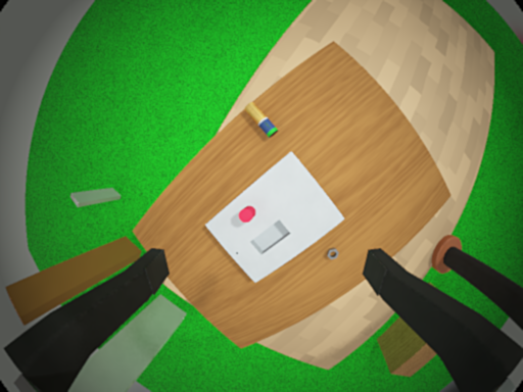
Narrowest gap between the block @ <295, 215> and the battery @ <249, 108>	0.04 meters
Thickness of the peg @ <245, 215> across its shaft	0.02 meters
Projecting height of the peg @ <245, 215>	0.03 meters
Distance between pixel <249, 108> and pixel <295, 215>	0.20 meters
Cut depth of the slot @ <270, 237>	0.02 meters
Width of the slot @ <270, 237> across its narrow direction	0.03 meters
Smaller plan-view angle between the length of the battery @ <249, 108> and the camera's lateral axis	51 degrees
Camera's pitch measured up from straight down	11 degrees
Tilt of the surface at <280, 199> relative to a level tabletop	0 degrees
